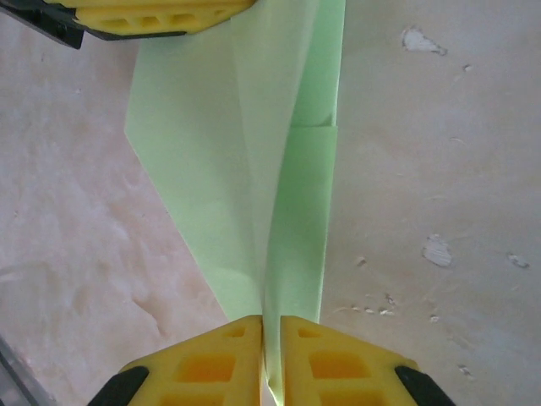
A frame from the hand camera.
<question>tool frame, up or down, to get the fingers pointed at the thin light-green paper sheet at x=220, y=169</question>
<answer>Up</answer>
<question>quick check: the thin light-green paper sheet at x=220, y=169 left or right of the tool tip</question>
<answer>Left</answer>
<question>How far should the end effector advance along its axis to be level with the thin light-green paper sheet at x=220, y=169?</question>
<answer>Approx. 2.0 in</answer>
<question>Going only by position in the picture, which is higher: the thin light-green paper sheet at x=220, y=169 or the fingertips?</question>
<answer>The thin light-green paper sheet at x=220, y=169</answer>
